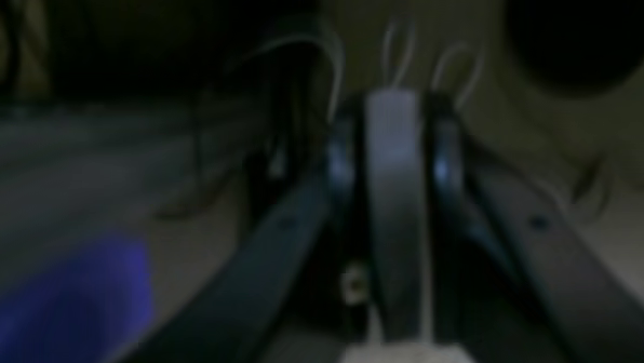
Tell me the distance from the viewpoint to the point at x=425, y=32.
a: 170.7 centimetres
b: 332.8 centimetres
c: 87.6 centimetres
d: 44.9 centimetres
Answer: d
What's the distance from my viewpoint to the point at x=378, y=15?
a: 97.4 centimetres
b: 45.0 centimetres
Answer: b
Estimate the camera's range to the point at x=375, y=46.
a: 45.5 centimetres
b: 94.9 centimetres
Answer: a
